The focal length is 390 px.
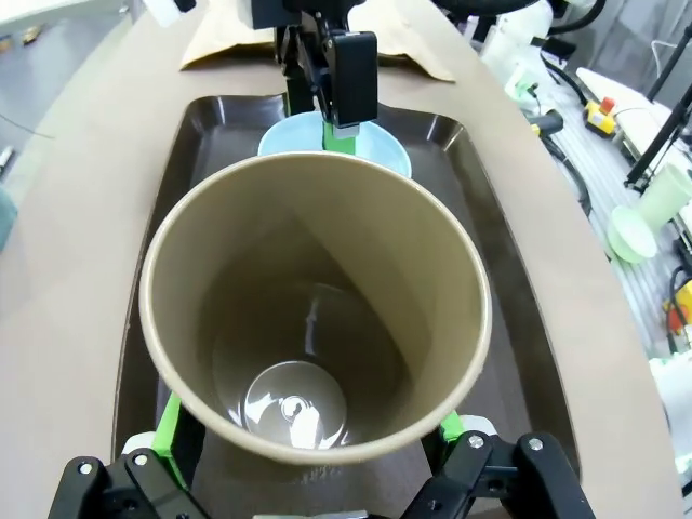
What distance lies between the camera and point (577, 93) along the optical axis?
0.906 m

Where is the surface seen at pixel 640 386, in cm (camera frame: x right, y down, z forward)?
(28.0, 10.9, 27.5)

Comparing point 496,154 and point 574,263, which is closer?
point 574,263

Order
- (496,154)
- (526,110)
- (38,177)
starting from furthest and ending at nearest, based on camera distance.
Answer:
(526,110) > (496,154) > (38,177)

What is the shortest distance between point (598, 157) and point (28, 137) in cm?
233.7

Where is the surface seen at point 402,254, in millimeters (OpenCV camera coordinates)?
(22, -5, 132)

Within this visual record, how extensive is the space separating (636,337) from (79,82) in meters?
2.624

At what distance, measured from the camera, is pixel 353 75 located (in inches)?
8.63

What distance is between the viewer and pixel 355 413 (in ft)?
0.694

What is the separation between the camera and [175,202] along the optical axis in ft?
0.954

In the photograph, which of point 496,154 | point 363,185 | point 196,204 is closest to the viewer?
point 196,204

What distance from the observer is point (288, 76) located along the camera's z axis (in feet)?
0.964

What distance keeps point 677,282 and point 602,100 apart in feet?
1.925

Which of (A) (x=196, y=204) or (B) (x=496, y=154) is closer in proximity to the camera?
(A) (x=196, y=204)

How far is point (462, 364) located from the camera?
0.091m

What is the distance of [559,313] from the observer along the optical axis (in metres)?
0.306

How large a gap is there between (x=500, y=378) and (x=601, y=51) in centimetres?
374.6

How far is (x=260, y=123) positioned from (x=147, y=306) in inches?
13.00

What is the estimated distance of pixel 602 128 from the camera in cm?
81.1

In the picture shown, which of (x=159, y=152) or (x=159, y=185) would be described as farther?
(x=159, y=152)

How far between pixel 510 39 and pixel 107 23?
3.055m

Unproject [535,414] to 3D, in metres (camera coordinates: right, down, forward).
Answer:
(0.140, 0.104, 0.241)

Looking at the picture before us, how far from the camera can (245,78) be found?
0.428m
